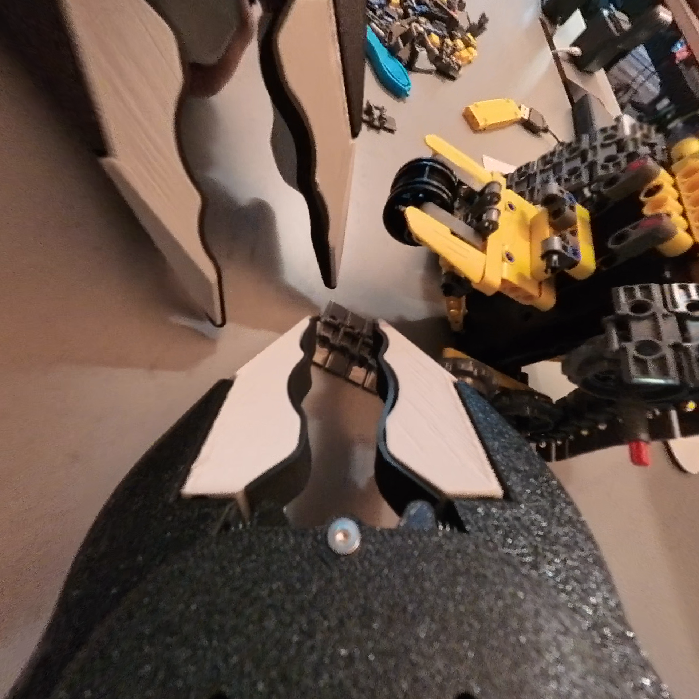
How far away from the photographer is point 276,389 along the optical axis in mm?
91

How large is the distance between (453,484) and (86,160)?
0.653 ft

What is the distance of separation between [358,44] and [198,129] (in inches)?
4.13

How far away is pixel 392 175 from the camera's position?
0.220m

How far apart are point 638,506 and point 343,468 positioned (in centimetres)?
26.1

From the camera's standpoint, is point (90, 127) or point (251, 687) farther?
point (90, 127)

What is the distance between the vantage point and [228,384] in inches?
3.62

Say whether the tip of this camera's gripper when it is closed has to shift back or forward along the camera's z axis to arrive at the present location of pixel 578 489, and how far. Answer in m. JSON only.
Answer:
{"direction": "forward", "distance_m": 0.061}

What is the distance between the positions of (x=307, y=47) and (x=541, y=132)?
38.1cm

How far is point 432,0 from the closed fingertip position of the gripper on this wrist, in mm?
389

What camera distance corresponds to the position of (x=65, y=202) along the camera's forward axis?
5.03 inches

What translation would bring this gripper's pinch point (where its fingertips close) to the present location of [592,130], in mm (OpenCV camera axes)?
(304, -260, 214)

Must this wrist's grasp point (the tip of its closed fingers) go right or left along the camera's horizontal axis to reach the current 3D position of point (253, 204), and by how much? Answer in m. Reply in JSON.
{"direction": "left", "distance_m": 0.054}

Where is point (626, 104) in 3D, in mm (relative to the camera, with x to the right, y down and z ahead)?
(2730, -2421, 2896)

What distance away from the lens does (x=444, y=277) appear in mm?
146

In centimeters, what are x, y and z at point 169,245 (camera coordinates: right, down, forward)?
(-6.4, -3.7, 10.5)

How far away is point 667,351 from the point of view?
0.285 ft

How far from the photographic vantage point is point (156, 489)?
0.207 ft

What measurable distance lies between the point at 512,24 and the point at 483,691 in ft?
2.111

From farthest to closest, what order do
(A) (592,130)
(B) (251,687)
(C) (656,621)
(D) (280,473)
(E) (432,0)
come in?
(A) (592,130), (E) (432,0), (C) (656,621), (D) (280,473), (B) (251,687)

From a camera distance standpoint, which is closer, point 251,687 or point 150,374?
point 251,687

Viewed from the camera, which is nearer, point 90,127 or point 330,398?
point 90,127

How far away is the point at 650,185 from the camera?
0.113m

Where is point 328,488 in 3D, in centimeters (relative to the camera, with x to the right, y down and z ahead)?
(-1.0, 6.7, 14.2)

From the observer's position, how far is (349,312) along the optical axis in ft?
0.550

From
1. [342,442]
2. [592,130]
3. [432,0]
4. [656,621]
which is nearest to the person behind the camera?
[342,442]
